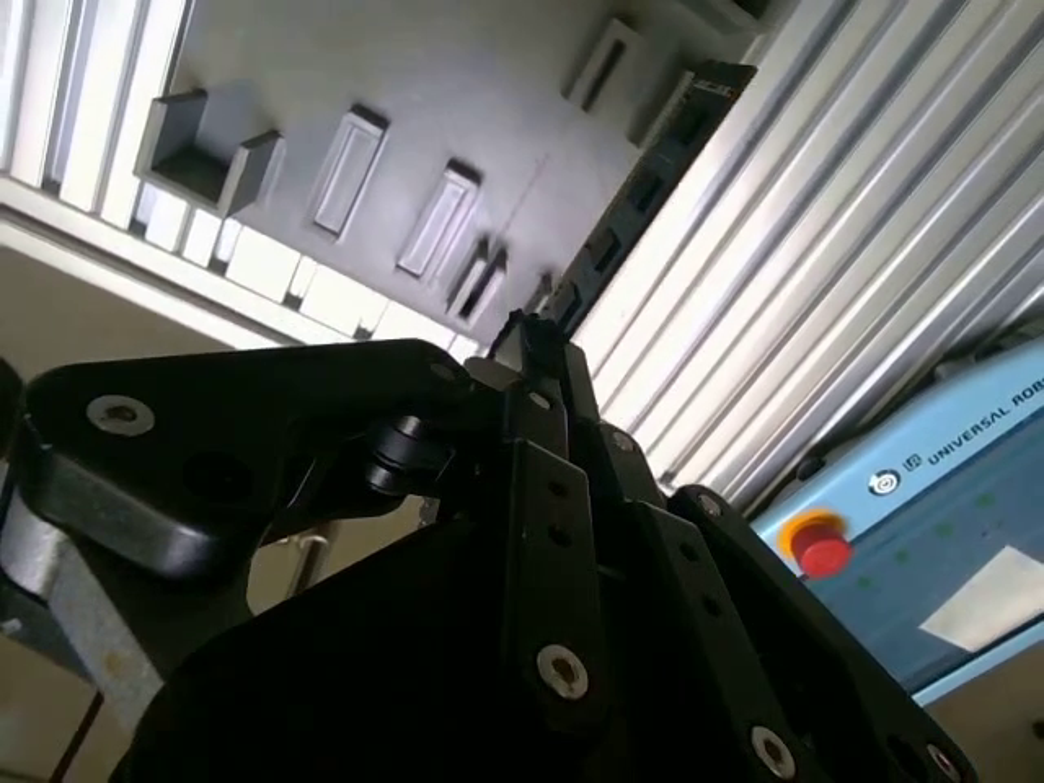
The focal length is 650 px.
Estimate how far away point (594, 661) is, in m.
0.066
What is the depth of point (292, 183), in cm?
29.5
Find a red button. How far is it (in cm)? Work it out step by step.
Location: (821, 550)
Endpoints: (806, 528), (836, 572)
Apparent size = sqrt((836 - 806)^2 + (572 - 528)^2) = 53 px
True size ≈ 3.0 cm
Distance = focal length * true size / apparent size = 650 * 3.0 / 53 = 36.8 cm
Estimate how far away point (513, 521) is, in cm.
8.1
